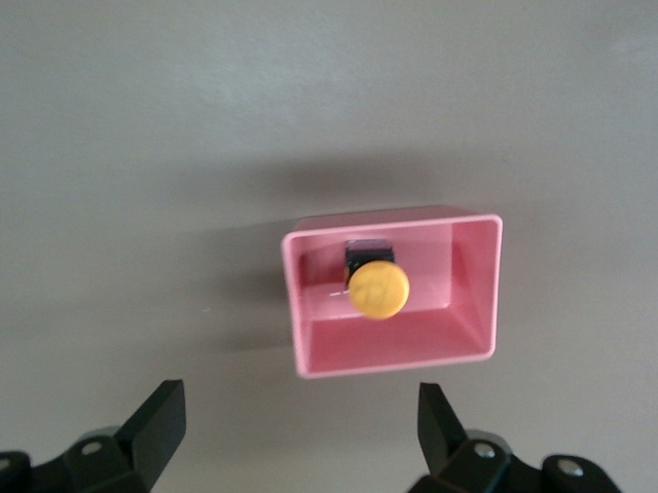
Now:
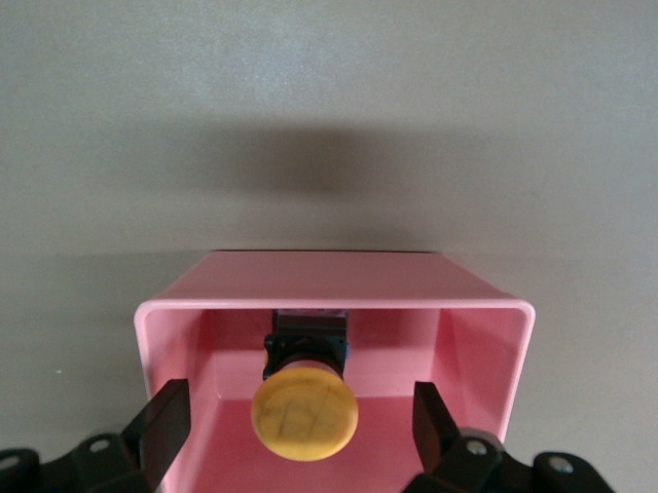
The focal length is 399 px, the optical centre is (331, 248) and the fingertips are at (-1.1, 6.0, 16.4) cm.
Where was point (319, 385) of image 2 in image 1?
[385, 268]
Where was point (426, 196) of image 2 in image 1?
[433, 170]
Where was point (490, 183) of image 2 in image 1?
[474, 157]
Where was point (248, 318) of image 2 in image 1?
[329, 259]
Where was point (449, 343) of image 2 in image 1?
[460, 268]
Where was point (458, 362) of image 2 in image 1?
[466, 274]
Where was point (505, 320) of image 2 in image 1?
[486, 232]
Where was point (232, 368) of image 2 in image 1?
[321, 296]
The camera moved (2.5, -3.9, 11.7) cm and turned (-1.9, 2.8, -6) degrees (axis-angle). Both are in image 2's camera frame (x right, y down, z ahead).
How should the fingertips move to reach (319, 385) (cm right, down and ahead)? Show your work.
Match in image 1: (385, 268)
Lens distortion: small
Corrected for the turn = (385, 268) rotated by (1.9, -2.8, 6) degrees = (364, 259)
Disparity in y = 259 − 385 = -126 px
Pixels from centre = 259 − 248 = 11 px
Depth = (focal length × move down − pixels from centre × move ahead) / disparity = (399 × (-3.9) − 11 × 11.7) / (-126) = (-1556.1 − 128.7) / (-126) = -1684.8 / (-126) = 13.4 cm
Right of the camera = (x − centre x) × depth / focal length = (319 − 331) × 13.4 / 399 = -0.4 cm
Down from the camera = (y − centre y) × depth / focal length = (385 − 248) × 13.4 / 399 = 4.6 cm
From the fingertips = (right, down, depth) − fingertips = (-0.4, 4.6, 13.4) − (-1.1, 6.0, 16.4) = (0.7, -1.4, -3.0) cm
Between the fingers? maybe
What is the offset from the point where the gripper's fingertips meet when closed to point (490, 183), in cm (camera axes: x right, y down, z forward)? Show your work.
Match in image 1: (474, 157)
Lens distortion: small
Corrected for the turn = (474, 157) rotated by (1.9, -2.8, 6) degrees = (463, 159)
Disparity in x = 463 − 490 = -27 px
Pixels from centre = 463 − 331 = 132 px
Depth = (focal length × move right − pixels from centre × move ahead) / disparity = (399 × 2.5 − 132 × 11.7) / (-27) = (997.5 − 1544.4) / (-27) = -546.9 / (-27) = 20.3 cm
Right of the camera = (x − centre x) × depth / focal length = (490 − 331) × 20.3 / 399 = 8.1 cm
Down from the camera = (y − centre y) × depth / focal length = (183 − 248) × 20.3 / 399 = -3.3 cm
From the fingertips = (right, down, depth) − fingertips = (8.1, -3.3, 20.3) − (-1.1, 6.0, 16.4) = (9.2, -9.3, 3.9) cm
Between the fingers? no
